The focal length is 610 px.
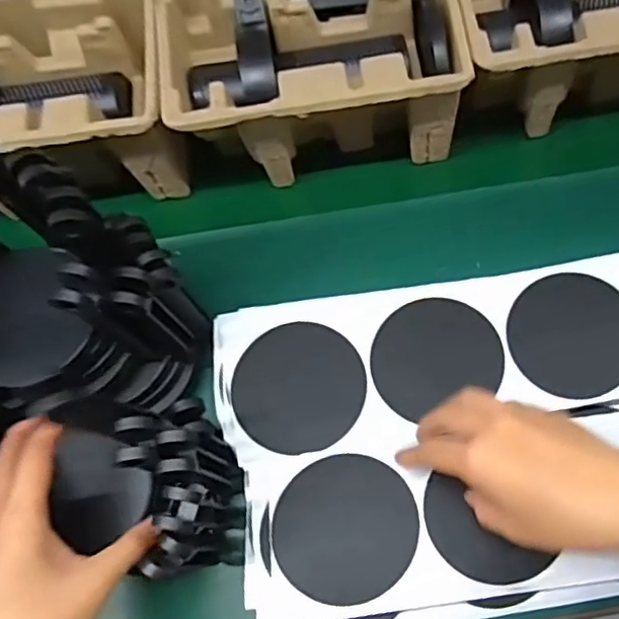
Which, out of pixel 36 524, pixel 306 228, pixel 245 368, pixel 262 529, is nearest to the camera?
pixel 36 524

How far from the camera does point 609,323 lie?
16.32 inches

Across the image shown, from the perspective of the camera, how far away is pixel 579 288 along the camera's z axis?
1.399 ft

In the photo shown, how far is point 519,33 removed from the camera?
1.488 feet

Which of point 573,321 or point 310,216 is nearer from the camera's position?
point 573,321

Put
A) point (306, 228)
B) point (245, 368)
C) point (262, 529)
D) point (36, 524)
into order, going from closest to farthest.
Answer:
point (36, 524) → point (262, 529) → point (245, 368) → point (306, 228)

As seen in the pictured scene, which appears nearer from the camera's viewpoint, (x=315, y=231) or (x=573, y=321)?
(x=573, y=321)

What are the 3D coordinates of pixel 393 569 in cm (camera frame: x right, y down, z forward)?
(5.6, 17.1, 38.2)

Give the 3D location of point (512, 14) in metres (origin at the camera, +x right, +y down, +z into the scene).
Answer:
(0.179, -0.252, 0.538)

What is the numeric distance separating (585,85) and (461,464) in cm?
37.8

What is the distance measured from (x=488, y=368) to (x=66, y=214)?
0.279 metres

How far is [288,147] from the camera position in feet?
1.721

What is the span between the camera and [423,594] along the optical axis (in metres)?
0.403

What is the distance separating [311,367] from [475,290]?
0.148m

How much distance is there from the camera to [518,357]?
42.0 cm

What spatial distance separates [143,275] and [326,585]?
22.5 cm

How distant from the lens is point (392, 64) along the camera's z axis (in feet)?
1.514

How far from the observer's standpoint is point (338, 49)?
521 mm

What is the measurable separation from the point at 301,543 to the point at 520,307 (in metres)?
0.224

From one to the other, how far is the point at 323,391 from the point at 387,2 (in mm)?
307

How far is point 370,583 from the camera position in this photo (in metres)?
0.383

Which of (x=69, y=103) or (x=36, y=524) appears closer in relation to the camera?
(x=36, y=524)

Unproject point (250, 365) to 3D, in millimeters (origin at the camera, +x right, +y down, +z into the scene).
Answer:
(-39, 43, 456)
